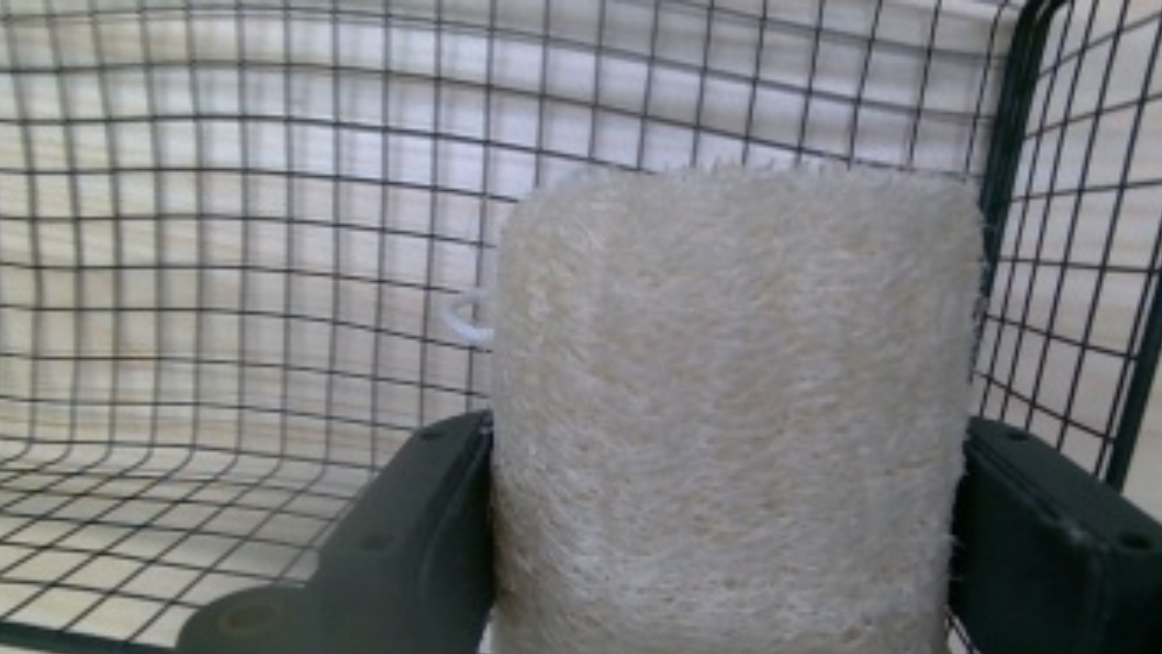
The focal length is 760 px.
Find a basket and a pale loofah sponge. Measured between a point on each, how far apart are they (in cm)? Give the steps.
Basket: at (218, 180), depth ≈ 19.9 cm
Pale loofah sponge: at (733, 351), depth ≈ 6.9 cm
Gap in the image plane ≈ 13.3 cm
Depth gap = 19.9 − 6.9 = 13.0 cm
Straight-line distance = √(gap in the image plane² + depth gap²) = √(13.3² + 13.0²) = 18.6 cm
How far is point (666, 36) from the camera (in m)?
0.179
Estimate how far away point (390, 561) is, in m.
0.068
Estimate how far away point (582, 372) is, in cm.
7.3
